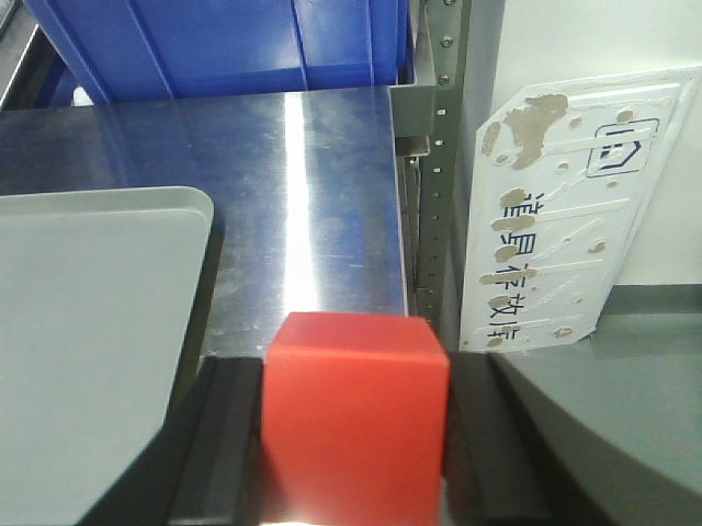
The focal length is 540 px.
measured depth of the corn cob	Can't see any corn cob.
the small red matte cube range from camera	9.3 centimeters.
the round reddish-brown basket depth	Not visible.
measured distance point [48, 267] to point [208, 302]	12.4 centimeters.
